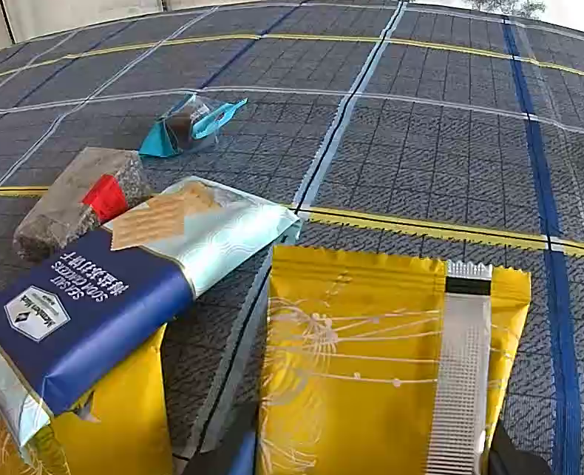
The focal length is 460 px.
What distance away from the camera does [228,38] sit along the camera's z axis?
0.37 meters

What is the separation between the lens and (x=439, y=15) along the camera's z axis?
0.39 meters

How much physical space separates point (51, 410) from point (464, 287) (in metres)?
0.11

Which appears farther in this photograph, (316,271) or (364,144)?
(364,144)

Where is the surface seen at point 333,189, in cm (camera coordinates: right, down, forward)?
(1.8, -2.1, 19.7)

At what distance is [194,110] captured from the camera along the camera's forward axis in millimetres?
215

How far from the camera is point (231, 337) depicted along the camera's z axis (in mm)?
147

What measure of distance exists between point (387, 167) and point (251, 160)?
0.07 meters

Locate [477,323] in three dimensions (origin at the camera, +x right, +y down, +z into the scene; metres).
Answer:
(0.045, 0.021, 0.103)

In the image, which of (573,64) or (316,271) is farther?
(573,64)

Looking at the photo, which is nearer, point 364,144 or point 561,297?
point 561,297

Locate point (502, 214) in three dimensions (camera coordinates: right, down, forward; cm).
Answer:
(8.7, -1.1, 17.5)

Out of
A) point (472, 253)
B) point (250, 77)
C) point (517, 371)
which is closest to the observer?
point (517, 371)

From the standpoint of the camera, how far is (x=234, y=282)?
6.46 inches

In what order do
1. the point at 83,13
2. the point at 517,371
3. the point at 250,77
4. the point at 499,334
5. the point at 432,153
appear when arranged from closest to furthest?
the point at 499,334, the point at 517,371, the point at 432,153, the point at 250,77, the point at 83,13

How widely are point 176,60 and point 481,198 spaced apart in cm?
27.5

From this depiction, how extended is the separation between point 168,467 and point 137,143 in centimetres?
19.0

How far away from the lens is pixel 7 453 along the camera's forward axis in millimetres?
103

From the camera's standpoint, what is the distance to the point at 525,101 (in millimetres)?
249

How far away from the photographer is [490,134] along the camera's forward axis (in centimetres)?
22.2

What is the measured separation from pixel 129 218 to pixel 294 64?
0.629 feet

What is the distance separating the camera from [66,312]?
0.12m

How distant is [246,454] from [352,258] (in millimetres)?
59
